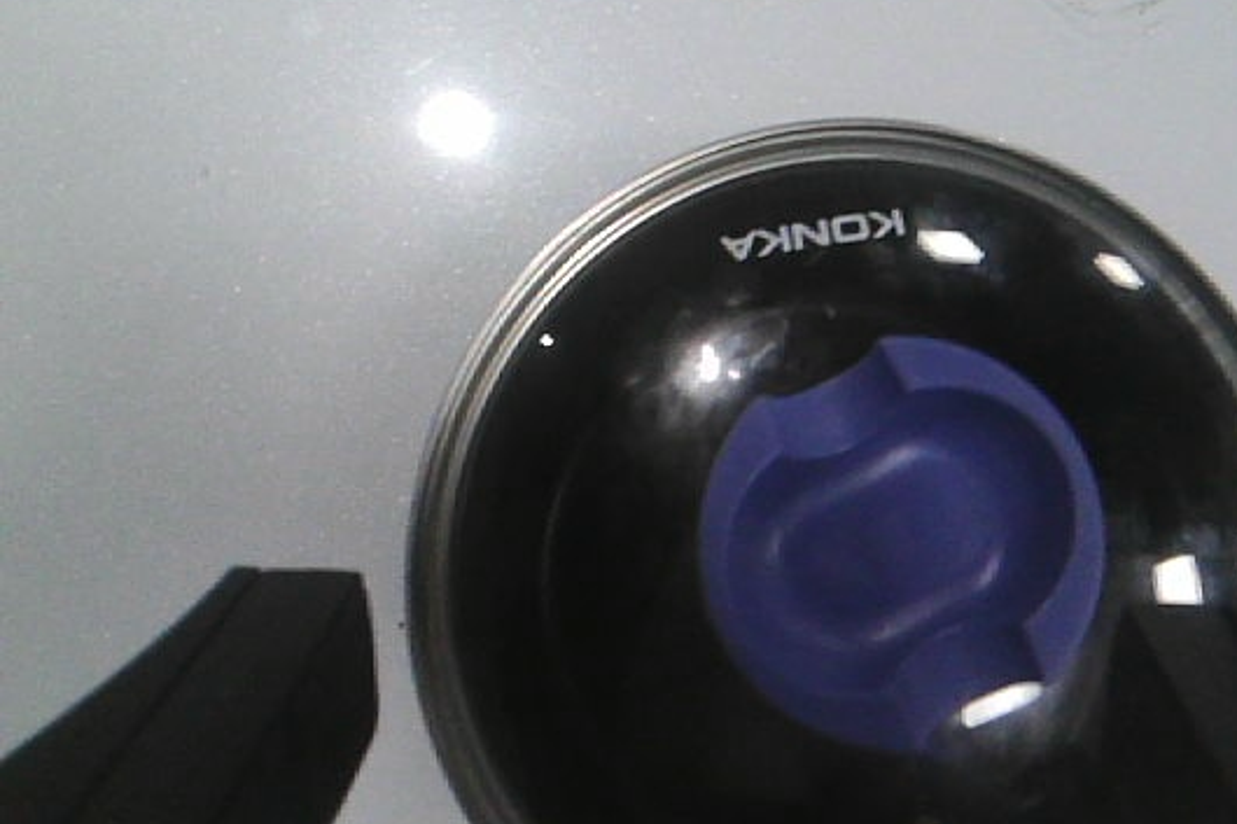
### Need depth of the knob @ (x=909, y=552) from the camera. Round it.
7 inches

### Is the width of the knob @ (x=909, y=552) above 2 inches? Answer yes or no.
yes

